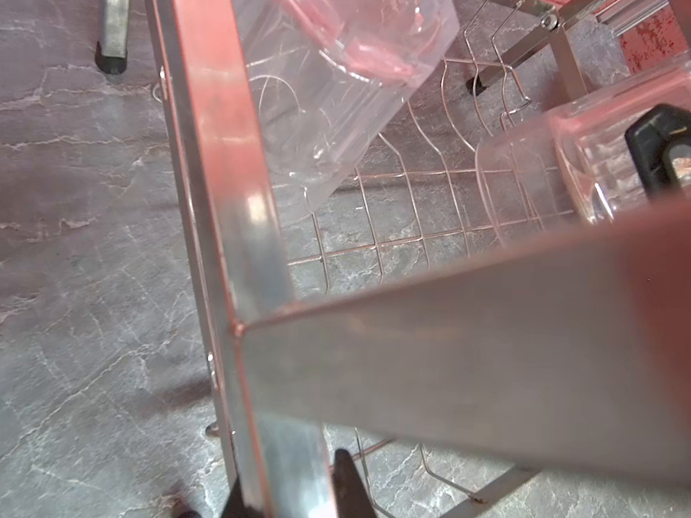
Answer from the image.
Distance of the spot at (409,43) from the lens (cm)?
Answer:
Roughly 12.2 centimetres
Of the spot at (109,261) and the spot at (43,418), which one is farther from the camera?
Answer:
The spot at (109,261)
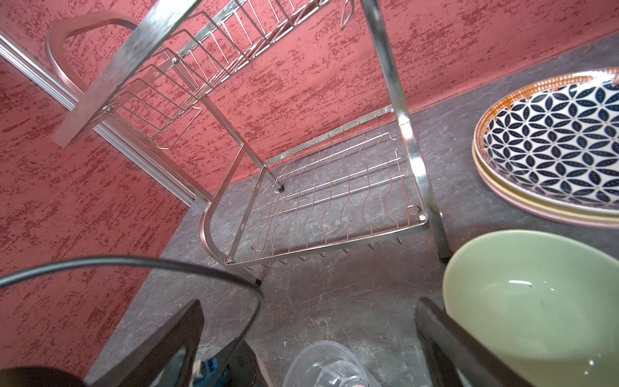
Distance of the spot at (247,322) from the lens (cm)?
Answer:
Roughly 36.6 centimetres
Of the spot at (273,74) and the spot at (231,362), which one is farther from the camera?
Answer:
The spot at (273,74)
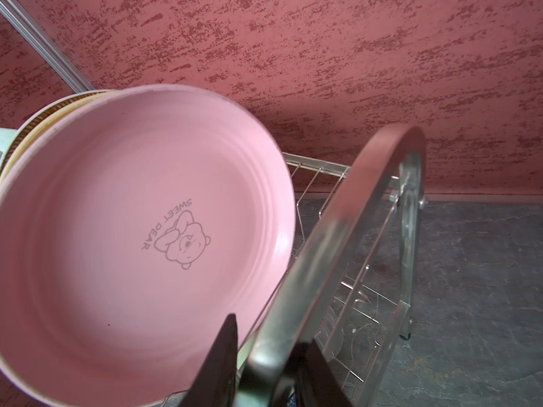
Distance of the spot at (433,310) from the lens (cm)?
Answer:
Roughly 40.0 centimetres
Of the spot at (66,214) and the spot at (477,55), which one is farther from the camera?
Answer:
The spot at (477,55)
